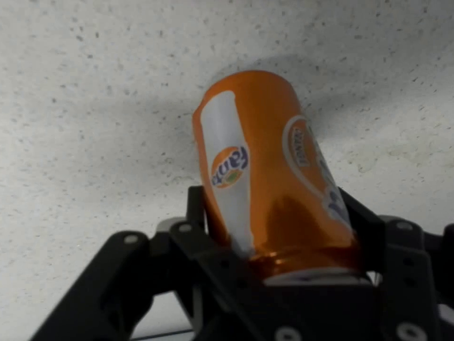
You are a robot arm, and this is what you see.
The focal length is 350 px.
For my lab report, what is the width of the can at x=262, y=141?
54mm.
